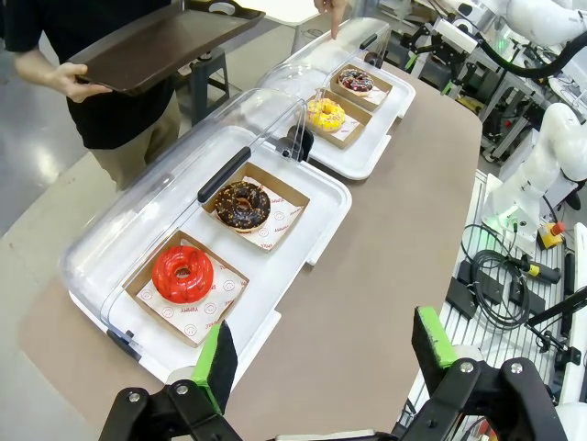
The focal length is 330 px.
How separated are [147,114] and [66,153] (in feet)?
4.134

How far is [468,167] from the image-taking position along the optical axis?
2.521 feet

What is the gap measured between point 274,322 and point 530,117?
2.493 metres

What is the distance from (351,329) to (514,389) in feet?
1.447

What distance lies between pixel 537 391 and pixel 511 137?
8.761 ft

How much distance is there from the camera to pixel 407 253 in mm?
602

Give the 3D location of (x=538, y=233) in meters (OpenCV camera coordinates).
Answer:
(0.828, 0.029, 0.902)

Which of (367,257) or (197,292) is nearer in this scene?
(197,292)

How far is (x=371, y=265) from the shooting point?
57.3 cm

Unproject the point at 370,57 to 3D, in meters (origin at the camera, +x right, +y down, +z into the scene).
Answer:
(0.225, -0.483, 0.860)

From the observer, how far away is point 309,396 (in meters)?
0.443

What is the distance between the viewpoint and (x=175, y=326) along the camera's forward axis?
1.462ft

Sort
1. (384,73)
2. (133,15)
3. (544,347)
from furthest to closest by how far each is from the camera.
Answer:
1. (384,73)
2. (544,347)
3. (133,15)

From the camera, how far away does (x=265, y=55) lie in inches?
95.10

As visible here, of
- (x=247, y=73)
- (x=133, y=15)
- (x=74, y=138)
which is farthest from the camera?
(x=247, y=73)

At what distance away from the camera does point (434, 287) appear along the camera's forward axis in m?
0.574

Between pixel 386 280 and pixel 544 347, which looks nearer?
pixel 386 280

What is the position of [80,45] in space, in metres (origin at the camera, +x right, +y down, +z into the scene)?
(-0.398, -0.337, 0.469)

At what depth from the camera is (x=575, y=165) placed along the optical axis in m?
0.582

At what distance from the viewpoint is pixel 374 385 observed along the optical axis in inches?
18.34

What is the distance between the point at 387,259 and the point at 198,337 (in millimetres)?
351

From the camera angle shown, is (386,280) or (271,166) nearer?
(386,280)

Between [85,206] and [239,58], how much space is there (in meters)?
1.610
